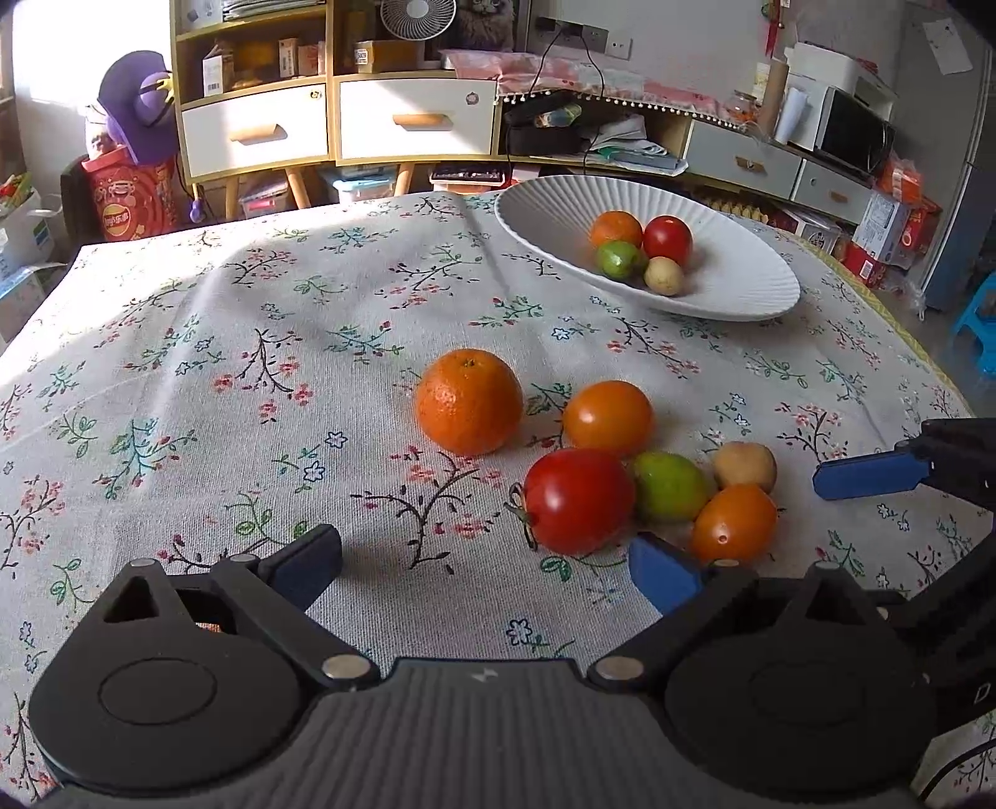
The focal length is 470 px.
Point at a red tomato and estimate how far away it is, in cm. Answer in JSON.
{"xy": [579, 495], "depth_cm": 14.3}
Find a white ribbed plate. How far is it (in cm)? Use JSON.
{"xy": [738, 279], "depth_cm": 27.8}
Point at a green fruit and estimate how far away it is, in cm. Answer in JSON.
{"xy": [672, 487], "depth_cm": 15.5}
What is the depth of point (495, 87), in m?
0.863
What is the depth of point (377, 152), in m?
0.937
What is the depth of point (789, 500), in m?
0.175
